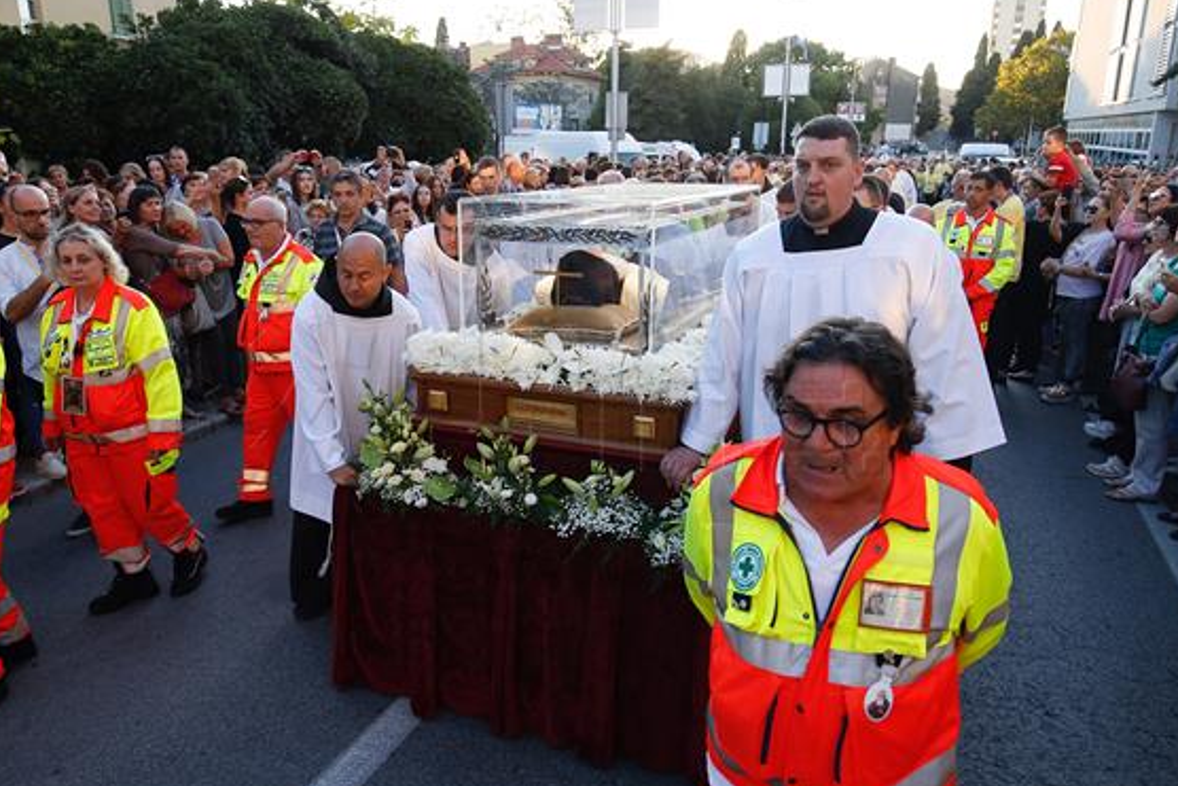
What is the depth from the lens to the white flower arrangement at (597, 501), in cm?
319.1
